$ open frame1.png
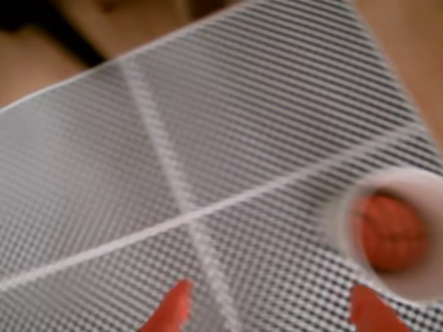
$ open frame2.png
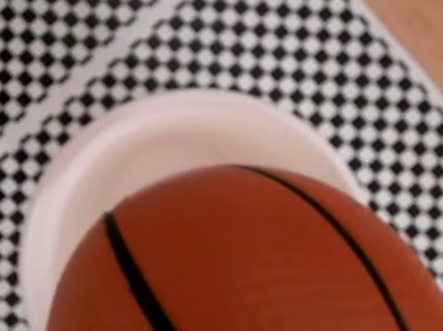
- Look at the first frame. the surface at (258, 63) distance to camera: 27.2cm
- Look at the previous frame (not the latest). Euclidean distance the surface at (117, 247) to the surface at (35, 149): 14.4cm
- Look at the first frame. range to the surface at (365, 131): 26.4cm
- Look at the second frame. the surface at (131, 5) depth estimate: 19.2cm
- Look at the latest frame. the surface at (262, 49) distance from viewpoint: 20.6cm
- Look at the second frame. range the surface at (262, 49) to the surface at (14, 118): 11.1cm
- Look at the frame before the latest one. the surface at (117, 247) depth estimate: 25.8cm
